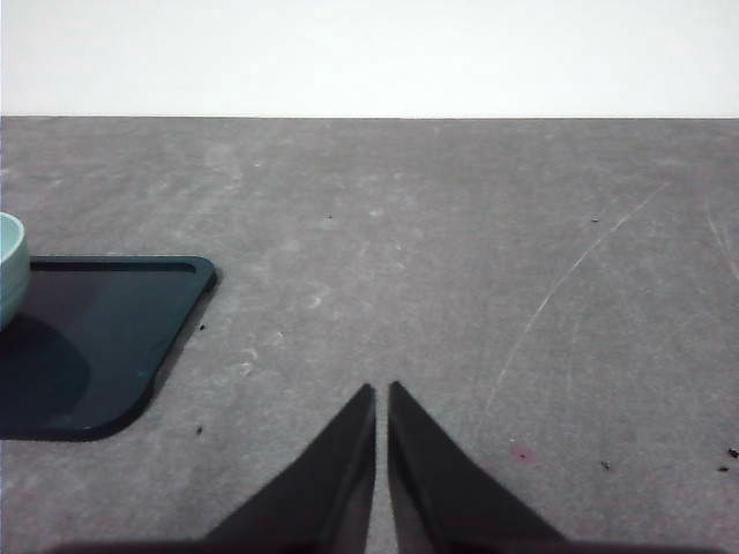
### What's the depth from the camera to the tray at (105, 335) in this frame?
About 12.5 inches

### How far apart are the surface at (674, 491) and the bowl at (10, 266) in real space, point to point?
About 14.0 inches

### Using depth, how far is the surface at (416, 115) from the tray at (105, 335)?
About 19.4 inches

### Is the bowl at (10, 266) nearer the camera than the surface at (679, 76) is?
Yes

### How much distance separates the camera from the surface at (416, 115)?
About 27.0 inches

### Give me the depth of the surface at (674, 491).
About 9.0 inches

